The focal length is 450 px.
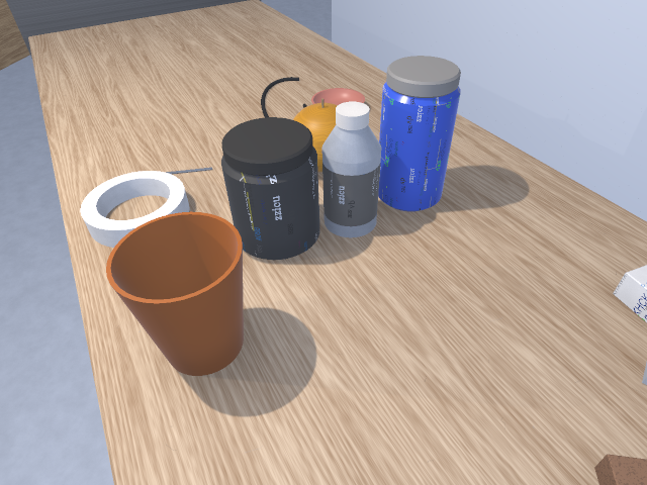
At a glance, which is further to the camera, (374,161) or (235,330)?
(374,161)

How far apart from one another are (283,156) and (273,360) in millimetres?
165

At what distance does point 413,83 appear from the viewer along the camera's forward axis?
39.9 cm

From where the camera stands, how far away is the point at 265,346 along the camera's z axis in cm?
36.8

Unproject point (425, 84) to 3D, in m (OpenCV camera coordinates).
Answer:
(0.089, -0.139, 0.397)

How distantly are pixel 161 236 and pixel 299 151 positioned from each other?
13.0cm

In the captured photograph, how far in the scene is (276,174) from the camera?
1.235ft

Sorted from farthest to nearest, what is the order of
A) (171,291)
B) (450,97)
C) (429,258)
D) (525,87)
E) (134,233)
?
(525,87) → (429,258) → (450,97) → (171,291) → (134,233)

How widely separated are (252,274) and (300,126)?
0.144 m

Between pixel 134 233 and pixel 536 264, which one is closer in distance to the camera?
pixel 134 233

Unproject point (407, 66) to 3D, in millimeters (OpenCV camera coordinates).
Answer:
(79, -166, 425)

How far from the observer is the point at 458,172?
1.805ft

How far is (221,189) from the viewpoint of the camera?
535mm

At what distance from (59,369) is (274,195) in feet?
4.374

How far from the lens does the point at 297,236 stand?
0.424 m

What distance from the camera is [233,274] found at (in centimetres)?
29.5

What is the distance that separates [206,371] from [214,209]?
0.212m

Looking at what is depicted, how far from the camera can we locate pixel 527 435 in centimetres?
30.9

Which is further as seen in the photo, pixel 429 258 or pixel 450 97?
pixel 429 258

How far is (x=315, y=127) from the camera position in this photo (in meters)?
0.502

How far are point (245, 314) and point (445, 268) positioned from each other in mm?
191

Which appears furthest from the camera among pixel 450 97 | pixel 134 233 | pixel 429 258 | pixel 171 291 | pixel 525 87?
pixel 525 87

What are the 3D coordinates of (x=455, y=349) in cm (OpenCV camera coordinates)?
(10.5, 8.5, 36.2)
